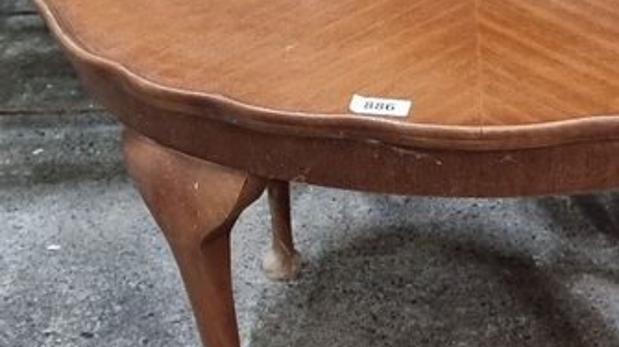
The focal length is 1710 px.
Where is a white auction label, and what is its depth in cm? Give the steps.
Pixel: (379, 106)
Endpoints: (350, 104), (409, 109)
Apparent size = sqrt((409 - 350)^2 + (109 - 104)^2) = 59 px
Real size ≈ 4.7 cm
Distance from the camera = focal length * real size / apparent size = 1710 * 4.7 / 59 = 136.2 cm
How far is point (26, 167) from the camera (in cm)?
231.7
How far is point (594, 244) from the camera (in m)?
2.110
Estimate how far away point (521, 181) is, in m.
1.354
